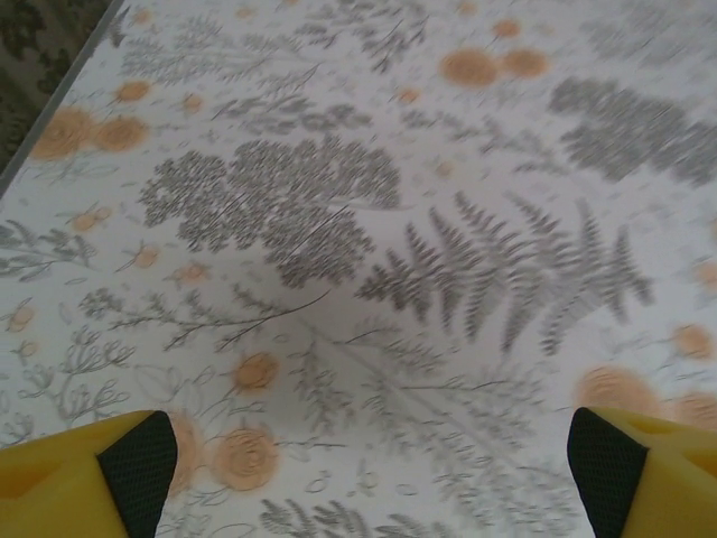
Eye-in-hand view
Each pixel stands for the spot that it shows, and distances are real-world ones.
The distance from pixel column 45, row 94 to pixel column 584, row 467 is 45 cm.
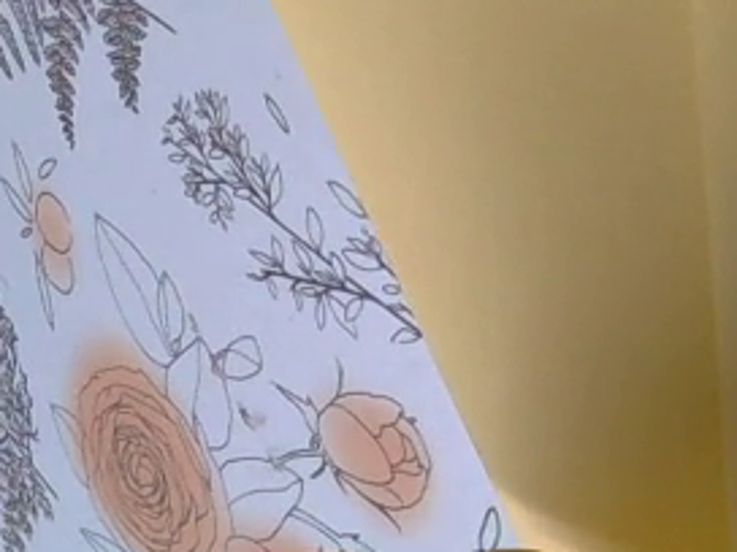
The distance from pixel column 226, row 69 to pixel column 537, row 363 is 6 cm.
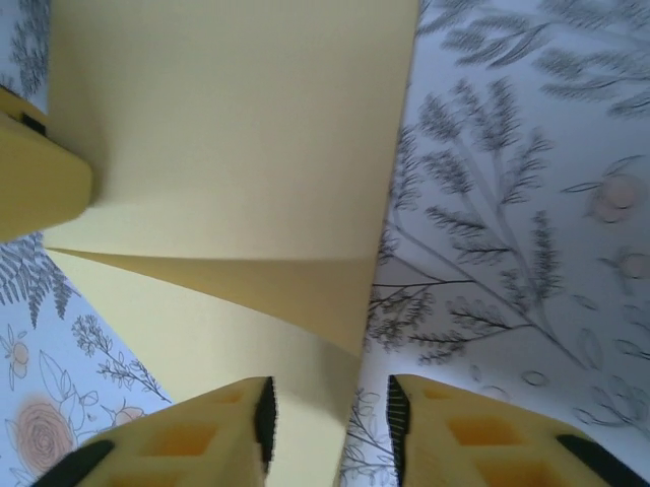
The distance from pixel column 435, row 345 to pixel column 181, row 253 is 9 cm.
